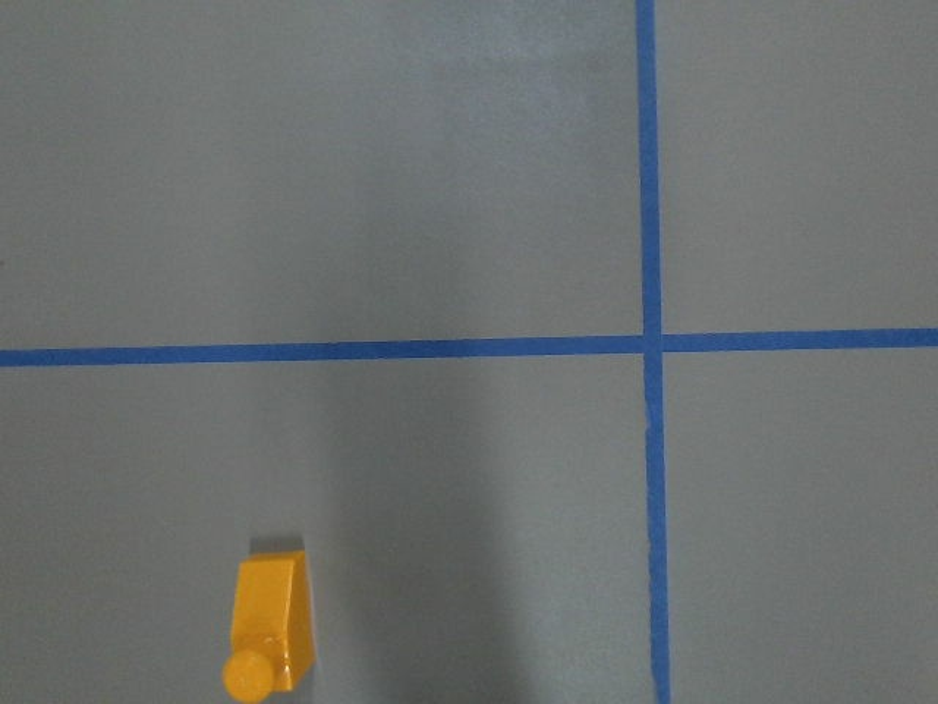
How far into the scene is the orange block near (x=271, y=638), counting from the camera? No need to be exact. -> ~35 cm
